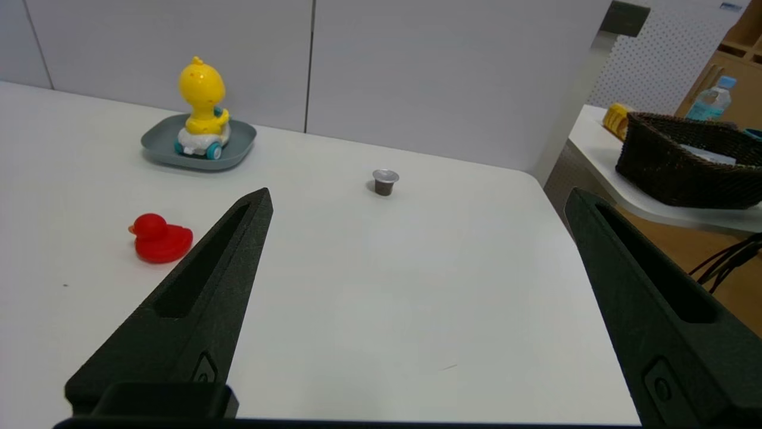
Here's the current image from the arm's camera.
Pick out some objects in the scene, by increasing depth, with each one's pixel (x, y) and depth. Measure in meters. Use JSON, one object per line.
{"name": "red rubber duck", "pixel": [156, 241], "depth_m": 0.359}
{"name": "yellow object", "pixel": [200, 84], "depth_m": 0.473}
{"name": "yellow duck toy", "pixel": [206, 130], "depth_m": 0.503}
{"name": "small metallic coffee capsule", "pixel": [384, 179], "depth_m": 0.516}
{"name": "gray plate", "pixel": [158, 143], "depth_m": 0.519}
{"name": "dark brown wicker basket", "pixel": [652, 157], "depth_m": 0.679}
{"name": "clear plastic bottle", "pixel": [710, 104], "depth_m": 0.956}
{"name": "yellow object", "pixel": [615, 118], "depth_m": 0.959}

